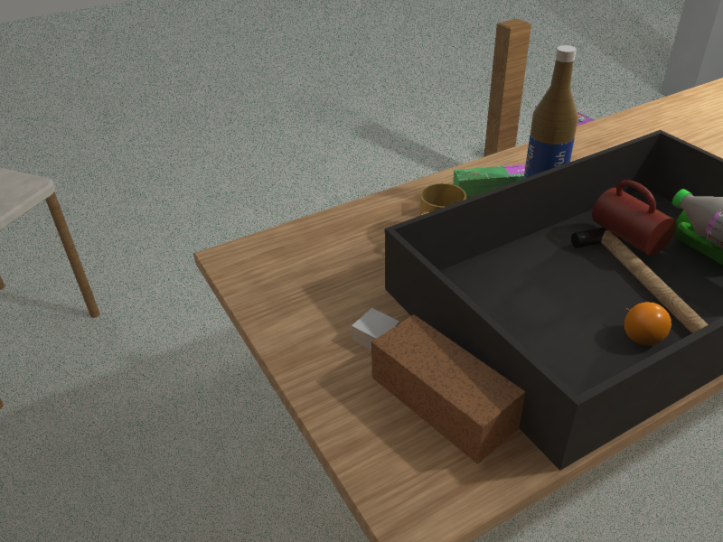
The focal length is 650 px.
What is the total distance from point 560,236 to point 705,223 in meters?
0.23

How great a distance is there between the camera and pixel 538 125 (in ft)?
3.65

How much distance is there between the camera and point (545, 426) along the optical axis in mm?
780

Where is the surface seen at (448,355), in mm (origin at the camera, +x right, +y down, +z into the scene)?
(112, 109, 841)

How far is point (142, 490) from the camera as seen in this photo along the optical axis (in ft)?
4.91

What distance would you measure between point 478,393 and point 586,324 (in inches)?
10.98

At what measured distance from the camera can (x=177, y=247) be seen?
2.24 metres

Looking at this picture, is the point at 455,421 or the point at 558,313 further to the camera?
the point at 558,313

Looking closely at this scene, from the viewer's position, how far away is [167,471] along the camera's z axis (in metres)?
1.53

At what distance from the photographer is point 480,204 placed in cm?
105.1

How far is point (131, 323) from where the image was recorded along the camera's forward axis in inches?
76.46

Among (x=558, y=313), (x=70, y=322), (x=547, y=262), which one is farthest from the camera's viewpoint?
(x=70, y=322)

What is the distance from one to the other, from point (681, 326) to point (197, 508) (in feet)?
3.51

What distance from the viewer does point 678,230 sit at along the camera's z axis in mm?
1104

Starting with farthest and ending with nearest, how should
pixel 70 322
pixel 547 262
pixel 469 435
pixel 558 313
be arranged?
pixel 70 322
pixel 547 262
pixel 558 313
pixel 469 435

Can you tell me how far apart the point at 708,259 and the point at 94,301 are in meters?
1.62

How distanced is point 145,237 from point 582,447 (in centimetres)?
185.6

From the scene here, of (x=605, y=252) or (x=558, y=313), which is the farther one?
(x=605, y=252)

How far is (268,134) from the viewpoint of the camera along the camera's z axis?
2897mm

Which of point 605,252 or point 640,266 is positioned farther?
point 605,252

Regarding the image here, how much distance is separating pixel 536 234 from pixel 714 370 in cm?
38.6

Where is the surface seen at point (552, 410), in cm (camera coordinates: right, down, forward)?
(22.1, 16.2, 75.5)

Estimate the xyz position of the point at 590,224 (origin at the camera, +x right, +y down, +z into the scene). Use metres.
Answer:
(0.415, -0.084, 1.181)
